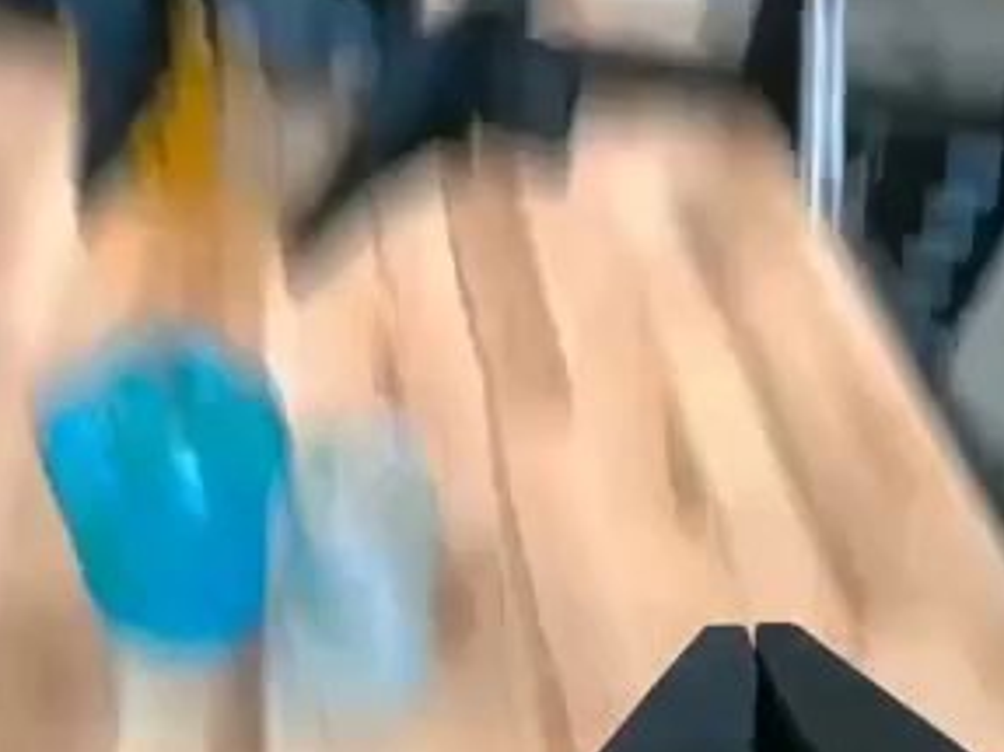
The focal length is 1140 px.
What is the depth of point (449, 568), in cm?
42.9
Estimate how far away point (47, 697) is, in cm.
35.4
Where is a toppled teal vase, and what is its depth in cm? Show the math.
Pixel: (155, 421)
Edges: (69, 521), (287, 466)
Apparent size = sqrt((287 - 69)^2 + (521 - 466)^2) = 225 px
Actual size ≈ 6.2 cm
Depth = focal length * actual size / apparent size = 1140 * 6.2 / 225 = 31.4 cm
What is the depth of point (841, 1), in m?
0.694
